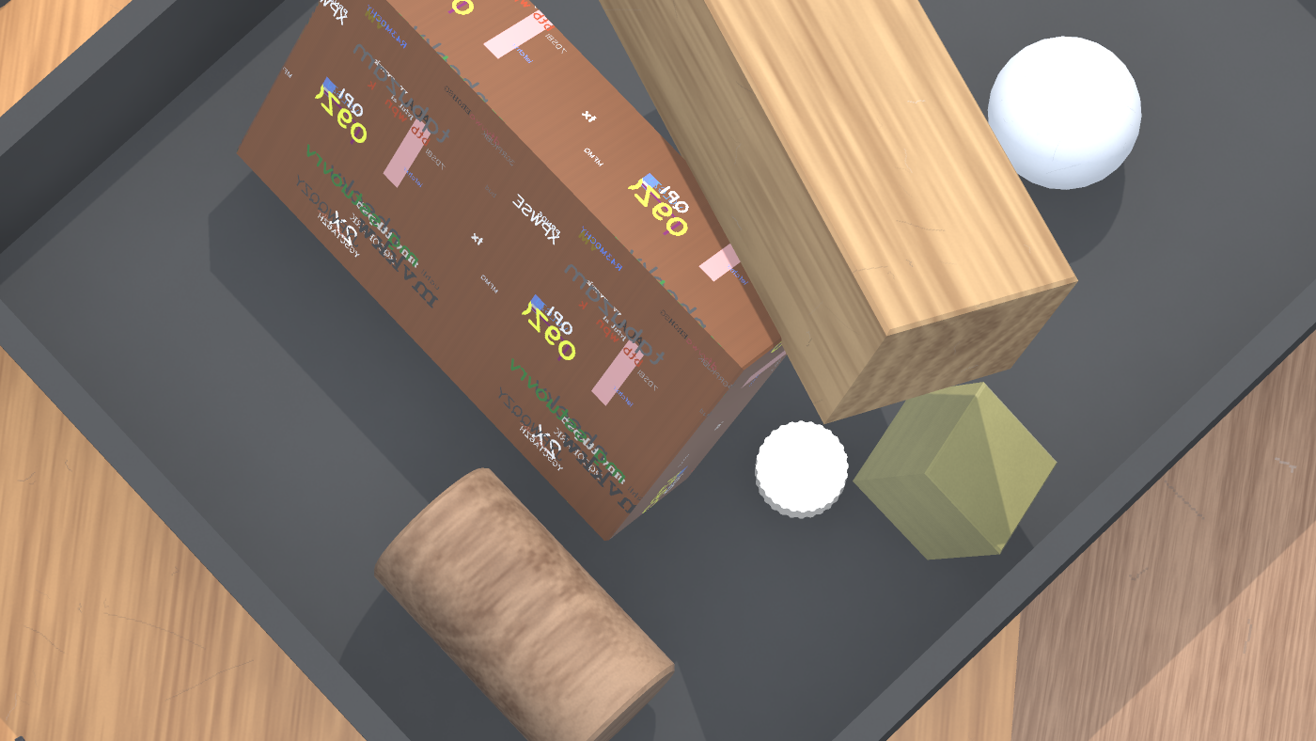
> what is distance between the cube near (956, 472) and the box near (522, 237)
0.141 meters.
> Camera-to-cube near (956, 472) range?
1.014 meters.
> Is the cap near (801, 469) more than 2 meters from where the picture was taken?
Nope.
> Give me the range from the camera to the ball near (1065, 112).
1.039 meters.
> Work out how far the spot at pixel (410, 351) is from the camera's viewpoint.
1.071 meters.
